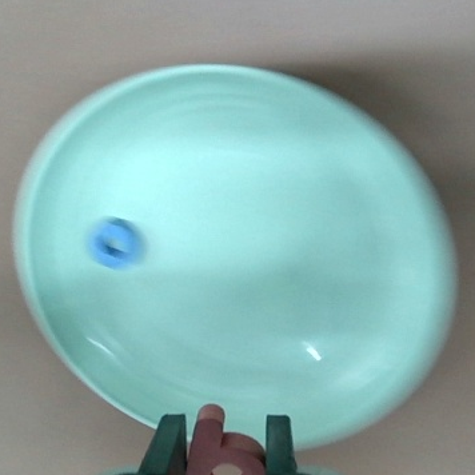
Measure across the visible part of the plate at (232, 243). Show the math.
Physical size ≈ 21.2 cm
Edges: (15, 220), (454, 283)
Apparent size = √((454 - 15)² + (283 - 220)²) = 443 px
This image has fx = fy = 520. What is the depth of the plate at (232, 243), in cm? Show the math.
Depth = focal length · physical size / apparent size = 520 · 21.2 / 443 = 24.9 cm
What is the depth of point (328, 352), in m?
0.269
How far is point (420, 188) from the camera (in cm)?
23.3
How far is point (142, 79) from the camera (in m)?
0.209
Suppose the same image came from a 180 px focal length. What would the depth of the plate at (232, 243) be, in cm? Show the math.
Depth = focal length · physical size / apparent size = 180 · 21.2 / 443 = 8.6 cm
